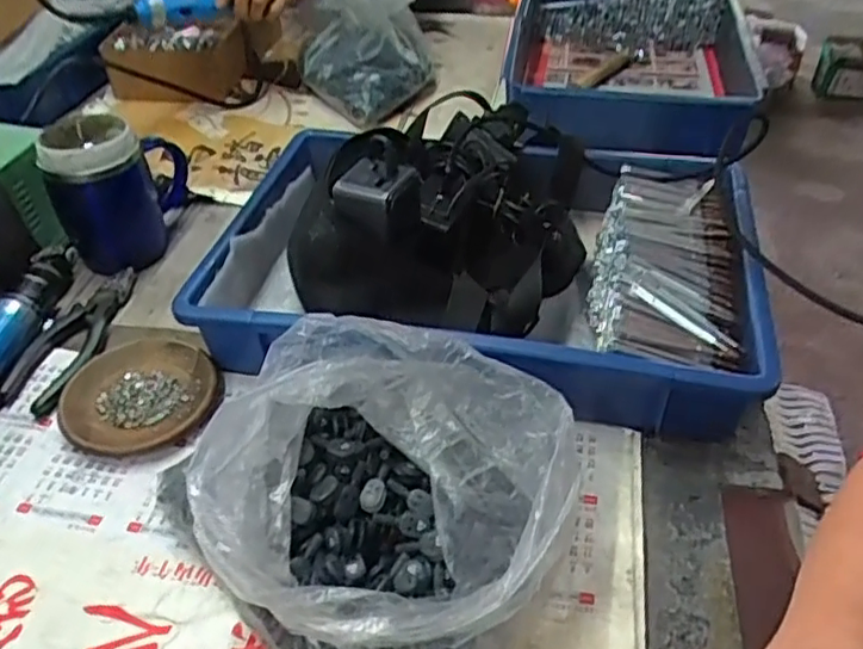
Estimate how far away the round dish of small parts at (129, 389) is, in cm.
56.2
